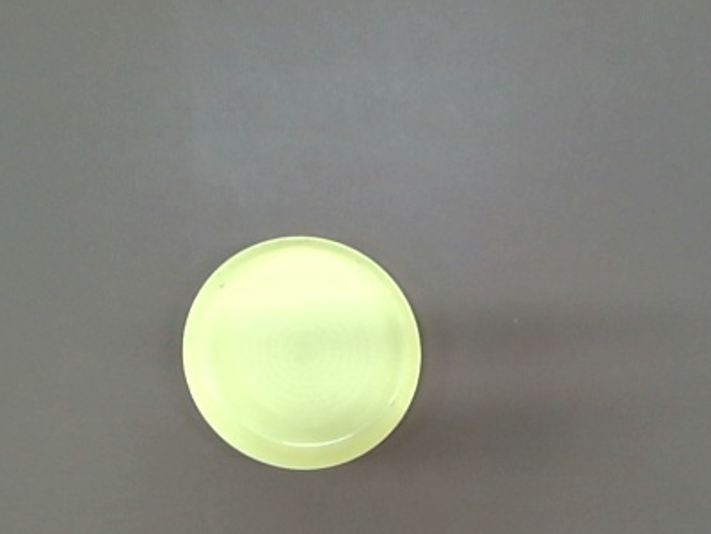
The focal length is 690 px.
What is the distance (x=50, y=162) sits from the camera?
1.801ft

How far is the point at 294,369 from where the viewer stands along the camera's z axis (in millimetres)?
550

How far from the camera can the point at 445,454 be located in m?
0.552

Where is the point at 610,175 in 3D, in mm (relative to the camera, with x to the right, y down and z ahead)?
(197, -70, 529)

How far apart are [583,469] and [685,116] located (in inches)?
11.37

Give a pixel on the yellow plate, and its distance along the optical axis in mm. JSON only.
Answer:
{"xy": [303, 349], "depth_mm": 548}

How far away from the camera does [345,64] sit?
0.533 metres

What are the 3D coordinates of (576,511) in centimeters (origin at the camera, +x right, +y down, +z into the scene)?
(18.4, 20.3, 54.9)

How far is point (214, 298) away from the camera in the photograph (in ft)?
1.786

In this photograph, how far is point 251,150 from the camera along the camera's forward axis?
541mm

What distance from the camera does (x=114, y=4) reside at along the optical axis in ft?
1.763

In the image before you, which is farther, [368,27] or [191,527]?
[191,527]

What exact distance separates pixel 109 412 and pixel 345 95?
12.45 inches

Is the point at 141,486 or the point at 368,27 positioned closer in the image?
the point at 368,27

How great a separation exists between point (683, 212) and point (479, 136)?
17.1cm

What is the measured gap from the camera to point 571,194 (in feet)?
1.744

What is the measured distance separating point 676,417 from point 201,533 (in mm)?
404
